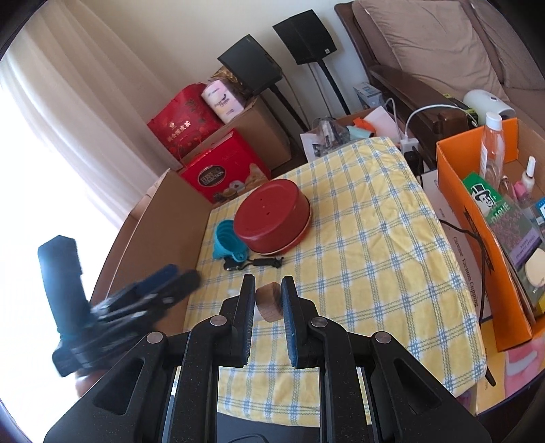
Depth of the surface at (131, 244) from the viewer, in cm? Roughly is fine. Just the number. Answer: 28
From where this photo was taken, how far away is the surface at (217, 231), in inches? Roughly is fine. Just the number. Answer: 12
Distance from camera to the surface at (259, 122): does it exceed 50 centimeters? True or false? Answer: True
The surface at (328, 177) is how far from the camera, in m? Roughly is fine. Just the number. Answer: 0.33
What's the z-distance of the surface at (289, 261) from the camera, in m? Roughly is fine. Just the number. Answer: 0.27
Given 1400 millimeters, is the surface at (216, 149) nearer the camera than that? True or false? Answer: True
